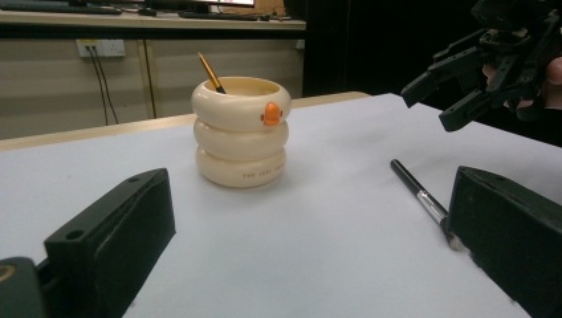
How wide is the cup at (241, 135), for grasping purposes? [inches] Format: JSON
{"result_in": 3.8}

What is the direct line distance between the cup at (241, 135) and the brush at (420, 199)? [inches] Format: JSON
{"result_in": 7.9}

Give the depth of the brush at (420, 199) relative to the camera. [inches] Format: JSON
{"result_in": 12.0}

